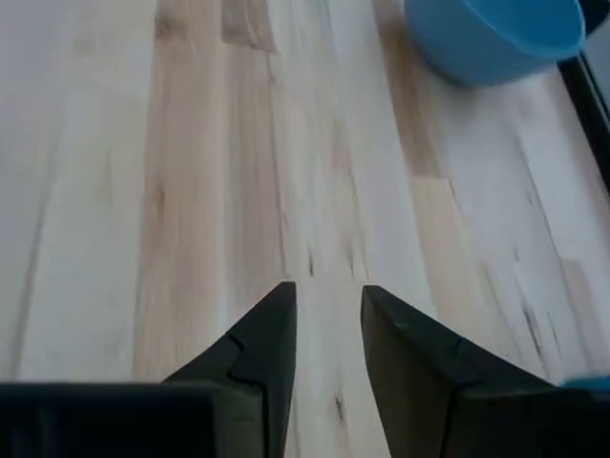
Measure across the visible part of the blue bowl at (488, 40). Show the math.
Actual size ~ 12.4 cm
Opposite edges: (416, 42), (582, 42)
Size in the image = 582 - 416 = 166 px
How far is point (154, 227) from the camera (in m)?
0.21
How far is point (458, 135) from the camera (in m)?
0.33
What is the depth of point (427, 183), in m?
0.30
